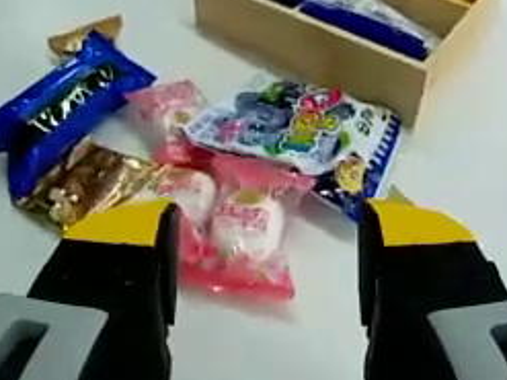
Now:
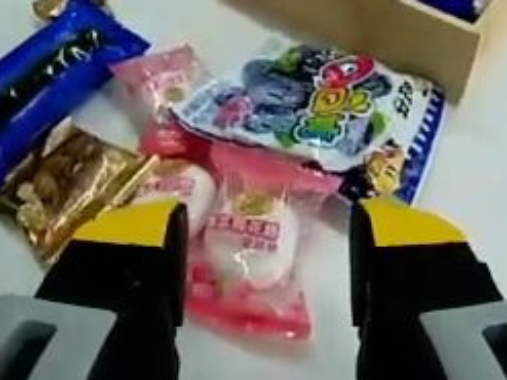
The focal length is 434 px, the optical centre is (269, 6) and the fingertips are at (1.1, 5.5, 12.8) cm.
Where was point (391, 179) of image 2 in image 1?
[354, 181]
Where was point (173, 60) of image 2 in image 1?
[177, 91]
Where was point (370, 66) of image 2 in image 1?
[339, 97]
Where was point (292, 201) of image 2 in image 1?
[278, 195]
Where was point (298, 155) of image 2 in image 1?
[282, 162]
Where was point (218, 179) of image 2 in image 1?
[219, 181]
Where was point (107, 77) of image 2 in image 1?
[122, 103]
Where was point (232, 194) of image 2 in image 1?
[232, 191]
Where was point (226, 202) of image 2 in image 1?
[228, 196]
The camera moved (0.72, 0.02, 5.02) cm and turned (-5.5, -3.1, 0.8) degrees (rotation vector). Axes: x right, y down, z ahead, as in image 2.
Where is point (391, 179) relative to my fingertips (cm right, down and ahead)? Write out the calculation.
Same point in image 1: (354, 181)
Lens distortion: large, but it has little effect on this depth
Without the rotation = (354, 181) rotated by (5.5, 3.1, -0.8) degrees = (378, 135)
Shift in y = 135 - 179 = -44 px
Pixels from centre = 135 - 6 = 129 px
Depth = (focal length * move down - pixels from centre * move ahead) / shift = (434 * 0.02 - 129 * 5.02) / (-44) = (8.68 - 647.58) / (-44) = -638.9 / (-44) = 14.5 cm
Right of the camera: about 4.4 cm
Down from the camera: about 6.3 cm
Offset = (right, down, depth) - fingertips = (4.4, 6.3, 14.5) - (1.1, 5.5, 12.8) = (3.3, 0.8, 1.7) cm
Between the fingers? no
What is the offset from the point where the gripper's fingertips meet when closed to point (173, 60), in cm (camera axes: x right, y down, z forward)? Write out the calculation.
Same point in image 1: (177, 91)
Lens distortion: small
Without the rotation = (177, 91) rotated by (5.5, 3.1, -0.8) degrees = (203, 49)
Shift in x = 203 - 173 = 30 px
Pixels from centre = 203 - 269 = -66 px
Depth = (focal length * move right - pixels from centre * move ahead) / shift = (434 * 0.72 - (-66) * 5.02) / 30 = (312.48 - (-331.32)) / 30 = 643.8 / 30 = 21.5 cm
Right of the camera: about -4.9 cm
Down from the camera: about 2.7 cm
Offset = (right, down, depth) - fingertips = (-4.9, 2.7, 21.5) - (1.1, 5.5, 12.8) = (-6.0, -2.8, 8.7) cm
Between the fingers? no
